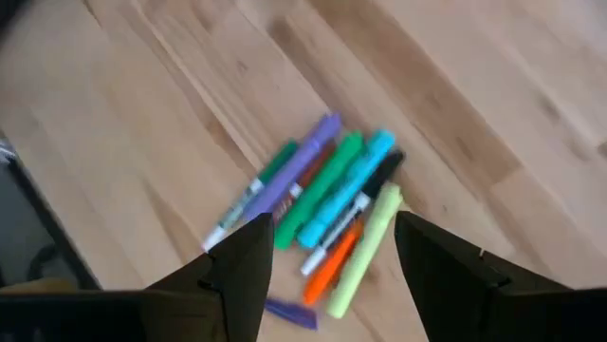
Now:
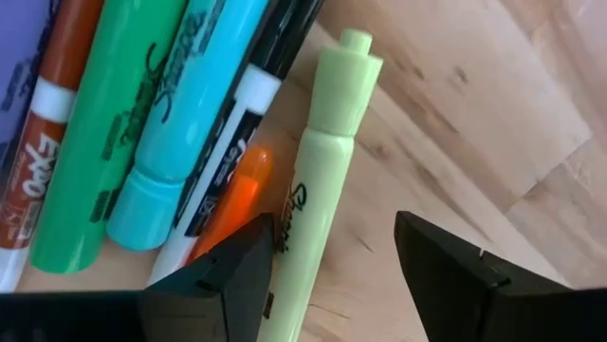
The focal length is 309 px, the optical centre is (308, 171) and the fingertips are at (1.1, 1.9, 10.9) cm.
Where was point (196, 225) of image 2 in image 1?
[329, 246]
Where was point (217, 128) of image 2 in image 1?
[346, 211]
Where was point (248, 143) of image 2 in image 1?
[355, 220]
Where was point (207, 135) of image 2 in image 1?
[340, 212]
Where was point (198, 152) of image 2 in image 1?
[335, 216]
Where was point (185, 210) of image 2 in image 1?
[326, 239]
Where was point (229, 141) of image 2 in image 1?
[348, 217]
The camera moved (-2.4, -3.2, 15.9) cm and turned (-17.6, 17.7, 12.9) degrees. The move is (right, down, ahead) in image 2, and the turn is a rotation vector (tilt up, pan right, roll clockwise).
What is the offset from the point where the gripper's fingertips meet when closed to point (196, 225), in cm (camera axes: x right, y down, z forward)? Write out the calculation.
In image 1: (329, 246)
Lens distortion: small
Corrected for the turn = (329, 246) rotated by (17.6, -17.7, -12.9) degrees = (238, 155)
Shift in y = 155 - 225 = -70 px
Pixels from centre = 155 - 171 = -16 px
Depth = (focal length × move down - pixels from centre × move ahead) / shift = (309 × (-3.2) - (-16) × 15.9) / (-70) = (-988.8 - (-254.4)) / (-70) = -734.4 / (-70) = 10.5 cm
Right of the camera = (x - centre x) × depth / focal length = (196 - 308) × 10.5 / 309 = -3.8 cm
Down from the camera = (y - centre y) × depth / focal length = (225 - 171) × 10.5 / 309 = 1.8 cm
From the fingertips = (right, down, depth) - fingertips = (-3.8, 1.8, 10.5) - (1.1, 1.9, 10.9) = (-4.9, -0.1, -0.4) cm
Between the fingers? maybe
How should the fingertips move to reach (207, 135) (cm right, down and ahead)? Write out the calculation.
In image 1: (340, 212)
Lens distortion: small
Corrected for the turn = (340, 212) rotated by (17.6, -17.7, -12.9) degrees = (241, 119)
Shift in x = 241 - 207 = 34 px
Pixels from centre = 241 - 308 = -67 px
Depth = (focal length × move right - pixels from centre × move ahead) / shift = (309 × (-2.4) - (-67) × 15.9) / 34 = (-741.6 - (-1065.3)) / 34 = 323.7 / 34 = 9.5 cm
Right of the camera = (x - centre x) × depth / focal length = (207 - 308) × 9.5 / 309 = -3.1 cm
Down from the camera = (y - centre y) × depth / focal length = (135 - 171) × 9.5 / 309 = -1.1 cm
From the fingertips = (right, down, depth) - fingertips = (-3.1, -1.1, 9.5) - (1.1, 1.9, 10.9) = (-4.2, -3.0, -1.4) cm
Between the fingers? no
